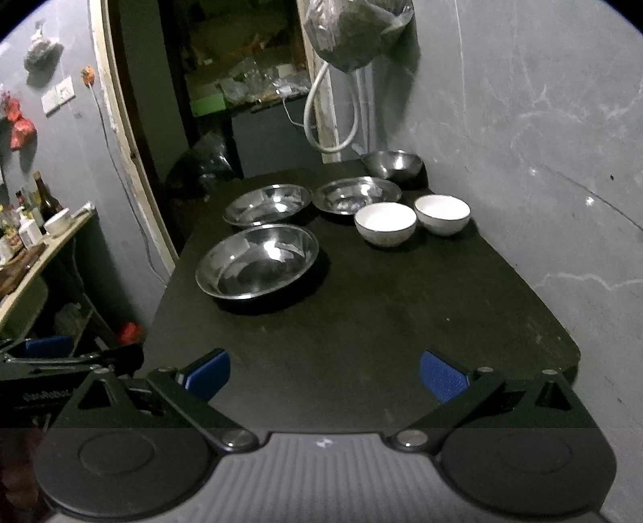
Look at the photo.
What distance separates pixel column 488, row 132 from the camera?
1) 330 millimetres 2) 103 millimetres 3) 184 millimetres
1
What's the camera depth reading for pixel column 494, row 392?
1) 17 millimetres 2) 71 millimetres 3) 8 millimetres 4) 34 millimetres
2
Can you measure pixel column 462, row 271 to pixel column 538, row 94?
1) 240 millimetres 2) 113 millimetres
1
Of pixel column 462, row 271 and pixel column 386, row 405, which sits deeper in the scene?
1) pixel column 386, row 405 2) pixel column 462, row 271
2
Work out how far pixel column 386, row 405 is from pixel column 261, row 340.
1) 147 millimetres 2) 95 millimetres
1
Pixel column 549, row 198 is less than 600 millimetres from camera, true?
1) Yes 2) No
1
For this image, is pixel column 538, row 94 less than 100 millimetres away from the camera?
1) No 2) Yes
1
